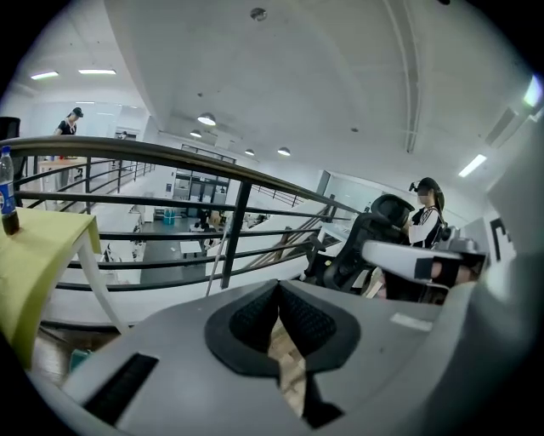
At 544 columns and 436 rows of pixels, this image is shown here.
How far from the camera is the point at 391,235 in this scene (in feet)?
2.049

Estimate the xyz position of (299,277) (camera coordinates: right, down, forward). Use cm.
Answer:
(31.0, 72.6, 146.2)

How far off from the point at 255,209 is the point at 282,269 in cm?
82.7

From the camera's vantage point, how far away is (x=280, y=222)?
3.562 metres

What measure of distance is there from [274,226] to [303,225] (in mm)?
1211

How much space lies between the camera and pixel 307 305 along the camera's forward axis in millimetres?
73

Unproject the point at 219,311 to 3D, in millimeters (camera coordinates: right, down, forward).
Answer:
(-33, 56, 64)

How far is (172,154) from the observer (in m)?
0.408

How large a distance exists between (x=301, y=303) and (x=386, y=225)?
0.860m

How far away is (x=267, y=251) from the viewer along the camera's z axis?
1090 millimetres

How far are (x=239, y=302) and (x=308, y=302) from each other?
4.4 centimetres

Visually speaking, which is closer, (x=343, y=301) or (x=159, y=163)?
(x=343, y=301)

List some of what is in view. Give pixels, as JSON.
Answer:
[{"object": "white ceiling", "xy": [280, 77]}]

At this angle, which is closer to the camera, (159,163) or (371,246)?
(371,246)

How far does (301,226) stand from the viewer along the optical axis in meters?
4.135

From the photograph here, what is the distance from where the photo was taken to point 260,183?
75.4 cm

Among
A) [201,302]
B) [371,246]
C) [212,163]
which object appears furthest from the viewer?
[212,163]

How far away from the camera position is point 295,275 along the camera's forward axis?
1.427m
